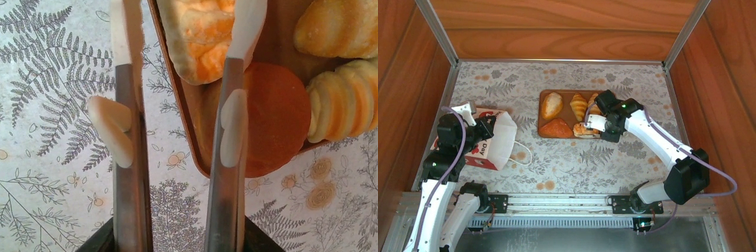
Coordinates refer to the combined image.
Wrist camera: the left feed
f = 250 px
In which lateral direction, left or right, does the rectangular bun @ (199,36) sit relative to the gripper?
Right, judging by the image.
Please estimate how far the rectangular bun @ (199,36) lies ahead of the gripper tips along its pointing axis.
It's 3.3 in.
